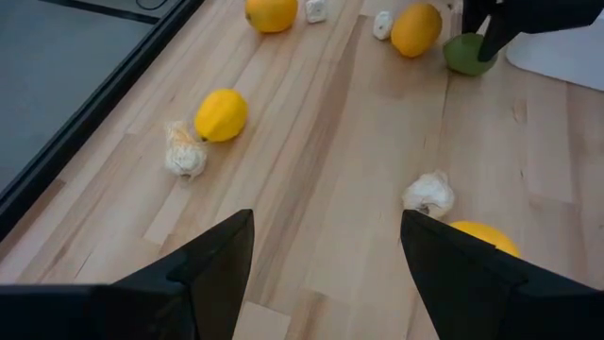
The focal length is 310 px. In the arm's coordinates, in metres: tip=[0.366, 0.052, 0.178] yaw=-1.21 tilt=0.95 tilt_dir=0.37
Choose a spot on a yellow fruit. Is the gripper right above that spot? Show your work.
Yellow fruit: pixel (221, 117)
Going straight down, the gripper lands at: (321, 313)
Offset right in the picture ≈ -0.097 m
Offset up in the picture ≈ 0.178 m
Picture right, in the arm's axes = (cos(yaw), sin(yaw)) = (cos(-1.21), sin(-1.21)) = (0.353, -0.936)
Picture up, in the arm's axes = (-sin(yaw), cos(yaw)) = (0.936, 0.353)
Move = offset right × picture right + offset up × picture up = -0.097 × (0.353, -0.936) + 0.178 × (0.936, 0.353) = (0.132, 0.154) m
Target = tip + move = (0.366, 0.052) + (0.132, 0.154) = (0.498, 0.206) m
Distance to move = √(0.132² + 0.154²) = 0.203 m
Lined up (within 0.02 m)? 0.203 ≥ 0.02, so no
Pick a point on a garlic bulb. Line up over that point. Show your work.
Garlic bulb: pixel (428, 197)
Going straight down, the gripper lands at: (321, 313)
Offset right in the picture ≈ 0.095 m
Offset up in the picture ≈ 0.084 m
Picture right, in the arm's axes = (cos(yaw), sin(yaw)) = (cos(-1.21), sin(-1.21)) = (0.353, -0.936)
Picture up, in the arm's axes = (-sin(yaw), cos(yaw)) = (0.936, 0.353)
Move = offset right × picture right + offset up × picture up = 0.095 × (0.353, -0.936) + 0.084 × (0.936, 0.353) = (0.112, -0.059) m
Target = tip + move = (0.366, 0.052) + (0.112, -0.059) = (0.478, -0.007) m
Distance to move = √(0.112² + (-0.059)²) = 0.127 m
Lined up before the move (within 0.02 m)? 0.127 ≥ 0.02, so no
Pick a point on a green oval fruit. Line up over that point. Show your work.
Green oval fruit: pixel (462, 47)
Going straight down, the gripper lands at: (321, 313)
Offset right in the picture ≈ 0.175 m
Offset up in the picture ≈ 0.276 m
Picture right, in the arm's axes = (cos(yaw), sin(yaw)) = (cos(-1.21), sin(-1.21)) = (0.353, -0.936)
Picture up, in the arm's axes = (-sin(yaw), cos(yaw)) = (0.936, 0.353)
Move = offset right × picture right + offset up × picture up = 0.175 × (0.353, -0.936) + 0.276 × (0.936, 0.353) = (0.320, -0.066) m
Target = tip + move = (0.366, 0.052) + (0.320, -0.066) = (0.686, -0.014) m
Distance to move = √(0.320² + (-0.066)²) = 0.327 m
Lined up before the move (within 0.02 m)? 0.327 ≥ 0.02, so no
